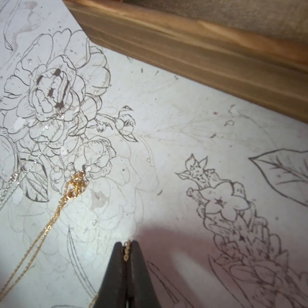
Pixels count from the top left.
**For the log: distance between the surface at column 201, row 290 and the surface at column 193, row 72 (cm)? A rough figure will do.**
Approx. 11 cm

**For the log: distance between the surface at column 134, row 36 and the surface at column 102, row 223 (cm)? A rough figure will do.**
Approx. 11 cm

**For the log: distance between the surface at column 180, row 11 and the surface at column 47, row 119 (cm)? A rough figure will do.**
Approx. 12 cm

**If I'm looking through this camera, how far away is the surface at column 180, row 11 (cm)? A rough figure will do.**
Approx. 12 cm

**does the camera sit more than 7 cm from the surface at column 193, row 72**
Yes

